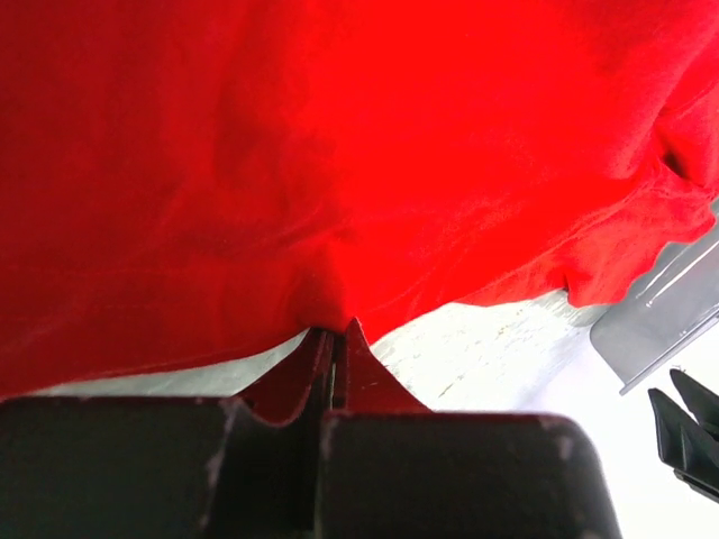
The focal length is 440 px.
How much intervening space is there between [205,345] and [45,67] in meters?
0.074

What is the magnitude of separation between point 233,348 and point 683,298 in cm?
60.9

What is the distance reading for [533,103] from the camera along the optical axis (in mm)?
124

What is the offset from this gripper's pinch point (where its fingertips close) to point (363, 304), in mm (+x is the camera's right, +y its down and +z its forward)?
(8, -7, -6)

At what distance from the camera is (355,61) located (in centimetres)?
8.7

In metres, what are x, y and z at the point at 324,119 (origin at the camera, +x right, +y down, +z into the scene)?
(-0.007, -0.032, 0.092)

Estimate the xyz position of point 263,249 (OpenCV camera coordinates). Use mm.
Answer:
(-23, -5, 106)

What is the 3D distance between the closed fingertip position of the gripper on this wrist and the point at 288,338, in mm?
21

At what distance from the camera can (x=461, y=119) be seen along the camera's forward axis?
0.115 metres

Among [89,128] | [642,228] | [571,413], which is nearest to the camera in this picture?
[89,128]

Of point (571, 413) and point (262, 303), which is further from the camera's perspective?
point (571, 413)

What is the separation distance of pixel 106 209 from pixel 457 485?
7.4 centimetres

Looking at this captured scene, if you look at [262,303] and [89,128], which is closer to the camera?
[89,128]

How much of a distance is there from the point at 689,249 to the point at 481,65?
0.578 meters

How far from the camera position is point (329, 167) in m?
0.101

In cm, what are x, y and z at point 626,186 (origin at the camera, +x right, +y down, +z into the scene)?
(10.7, -3.4, 17.4)

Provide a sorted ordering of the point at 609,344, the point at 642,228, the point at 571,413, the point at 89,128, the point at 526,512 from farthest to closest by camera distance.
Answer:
the point at 571,413
the point at 609,344
the point at 642,228
the point at 89,128
the point at 526,512

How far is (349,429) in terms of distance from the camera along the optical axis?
0.032m

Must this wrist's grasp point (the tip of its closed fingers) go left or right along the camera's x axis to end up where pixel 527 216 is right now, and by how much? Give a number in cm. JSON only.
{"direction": "right", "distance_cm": 6.9}

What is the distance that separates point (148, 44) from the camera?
0.212 ft

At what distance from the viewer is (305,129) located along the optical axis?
3.57 inches

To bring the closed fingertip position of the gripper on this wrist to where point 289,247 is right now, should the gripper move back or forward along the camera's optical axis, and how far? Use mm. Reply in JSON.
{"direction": "back", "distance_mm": 38}

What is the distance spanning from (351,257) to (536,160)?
0.068m

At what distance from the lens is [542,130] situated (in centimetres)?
13.3

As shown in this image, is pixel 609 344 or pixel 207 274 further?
pixel 609 344

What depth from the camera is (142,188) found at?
0.079m

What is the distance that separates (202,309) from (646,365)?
621 mm
